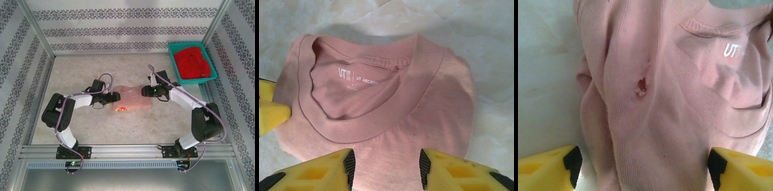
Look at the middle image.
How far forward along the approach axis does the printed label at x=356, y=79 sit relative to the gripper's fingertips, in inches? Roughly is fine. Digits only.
4
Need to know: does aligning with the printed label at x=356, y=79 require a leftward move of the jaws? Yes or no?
Yes.
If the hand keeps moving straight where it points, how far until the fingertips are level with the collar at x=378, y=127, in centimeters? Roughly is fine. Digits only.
6
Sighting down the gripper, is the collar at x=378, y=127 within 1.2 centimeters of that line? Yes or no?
No.
